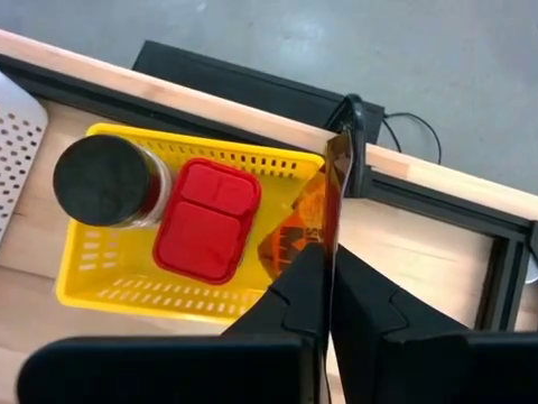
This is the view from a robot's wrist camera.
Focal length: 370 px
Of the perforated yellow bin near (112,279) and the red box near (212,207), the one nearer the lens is the red box.
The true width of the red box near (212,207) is 4.7 cm.
